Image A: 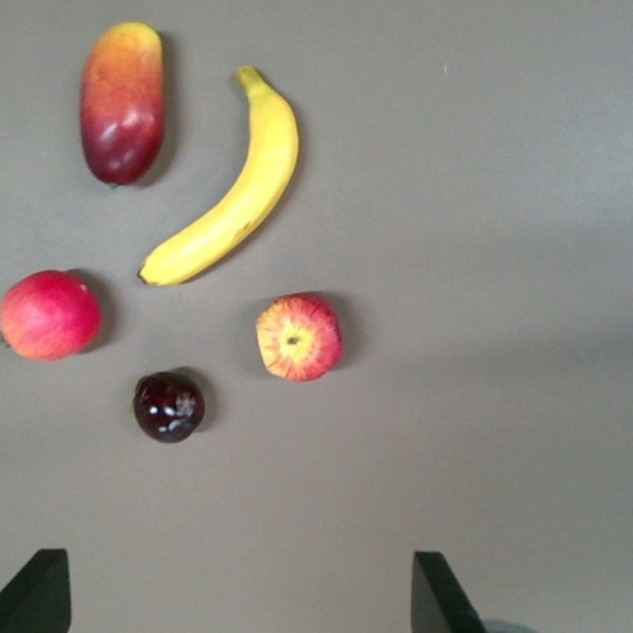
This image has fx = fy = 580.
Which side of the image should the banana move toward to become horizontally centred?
Right
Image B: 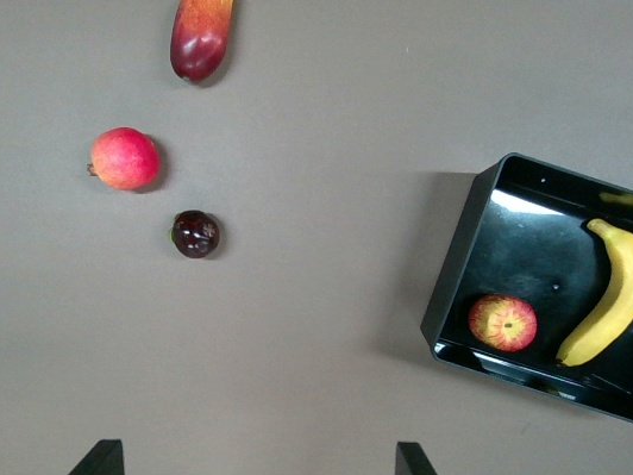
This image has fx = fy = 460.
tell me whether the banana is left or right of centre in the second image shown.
Right
